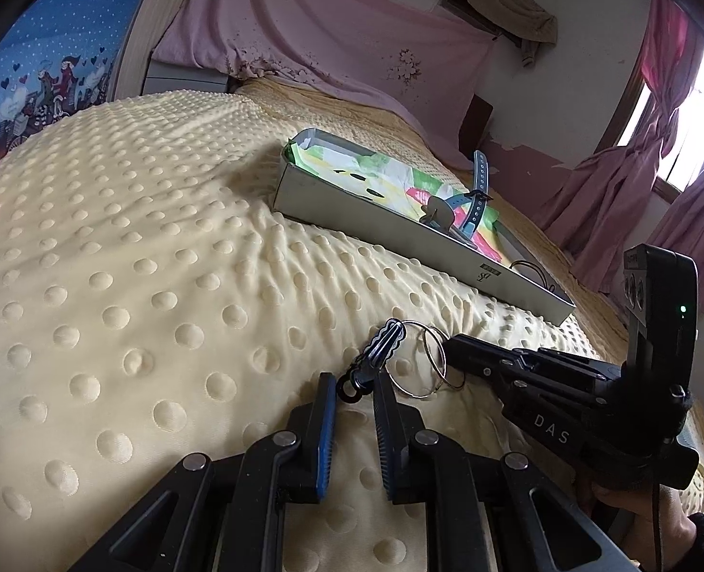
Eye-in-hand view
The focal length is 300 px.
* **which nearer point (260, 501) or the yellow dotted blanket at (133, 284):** Point (260, 501).
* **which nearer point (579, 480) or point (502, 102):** Point (579, 480).
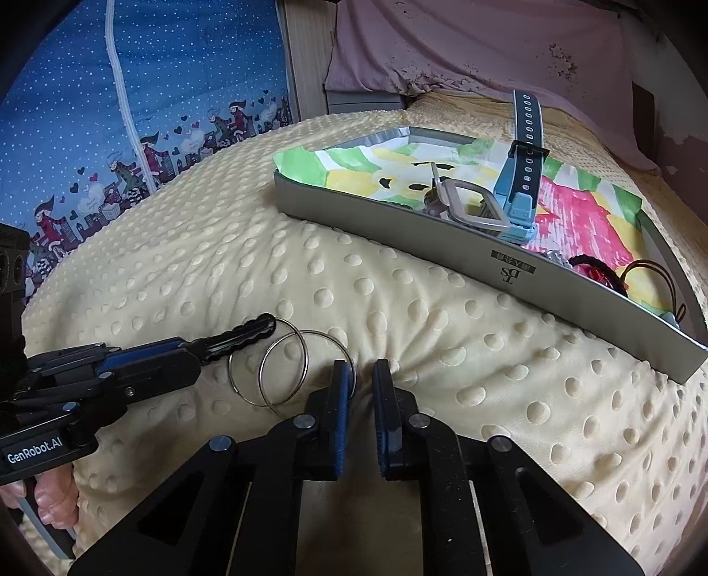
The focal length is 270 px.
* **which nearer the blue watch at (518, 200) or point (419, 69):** The blue watch at (518, 200).
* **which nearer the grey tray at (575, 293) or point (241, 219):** The grey tray at (575, 293).
